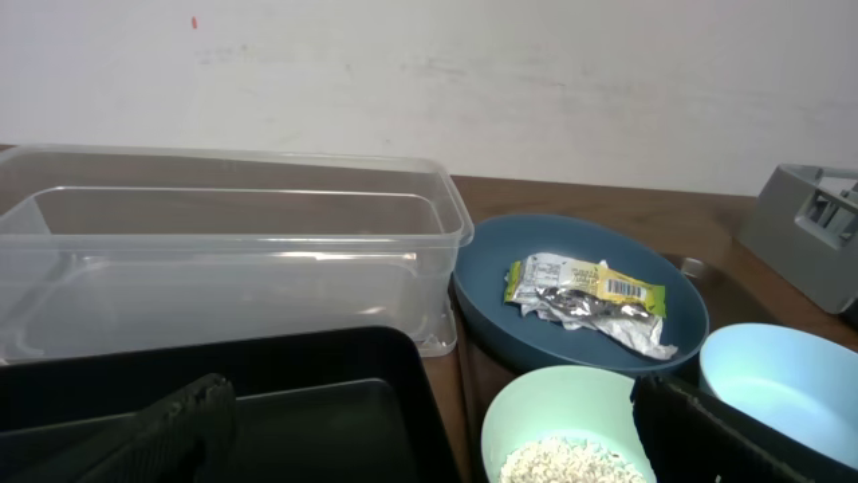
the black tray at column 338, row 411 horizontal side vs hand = Left
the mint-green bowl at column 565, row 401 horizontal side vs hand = Right
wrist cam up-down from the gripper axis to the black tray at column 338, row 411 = 0.144 m down
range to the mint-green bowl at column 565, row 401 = 0.264 m
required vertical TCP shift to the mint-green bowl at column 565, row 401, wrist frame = 0.131 m down
